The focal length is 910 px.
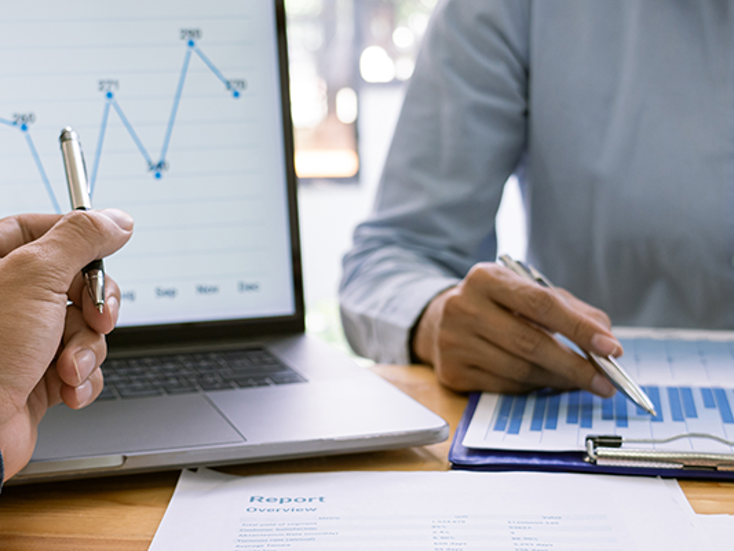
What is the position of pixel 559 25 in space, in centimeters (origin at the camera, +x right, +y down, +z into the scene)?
(23, -31, 115)

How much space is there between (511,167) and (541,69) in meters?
0.13

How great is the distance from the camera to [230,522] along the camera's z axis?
494 mm

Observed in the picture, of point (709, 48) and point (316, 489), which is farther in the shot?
point (709, 48)

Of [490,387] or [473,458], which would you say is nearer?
[473,458]

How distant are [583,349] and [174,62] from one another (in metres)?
0.41

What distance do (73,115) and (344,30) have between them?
2894 millimetres

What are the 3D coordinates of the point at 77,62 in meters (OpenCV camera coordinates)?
(-0.24, -0.18, 0.75)

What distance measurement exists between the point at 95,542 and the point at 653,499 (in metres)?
0.31

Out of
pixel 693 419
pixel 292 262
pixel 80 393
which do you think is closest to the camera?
pixel 80 393

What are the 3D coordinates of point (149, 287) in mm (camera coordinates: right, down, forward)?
(-185, 10, 761)

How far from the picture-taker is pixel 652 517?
51cm

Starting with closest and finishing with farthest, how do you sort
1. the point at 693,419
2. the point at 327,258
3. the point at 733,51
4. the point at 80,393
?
the point at 80,393, the point at 693,419, the point at 733,51, the point at 327,258

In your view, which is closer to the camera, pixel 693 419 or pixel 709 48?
pixel 693 419

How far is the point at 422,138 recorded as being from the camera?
1170 mm

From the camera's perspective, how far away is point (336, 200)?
3.70 meters

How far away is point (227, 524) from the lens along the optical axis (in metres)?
0.49

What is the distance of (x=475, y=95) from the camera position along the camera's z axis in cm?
115

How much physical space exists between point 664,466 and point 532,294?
191 millimetres

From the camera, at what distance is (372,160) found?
3.72 meters

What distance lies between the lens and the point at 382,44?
3.56 m

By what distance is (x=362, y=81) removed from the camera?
3570 mm

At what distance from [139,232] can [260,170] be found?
12 cm
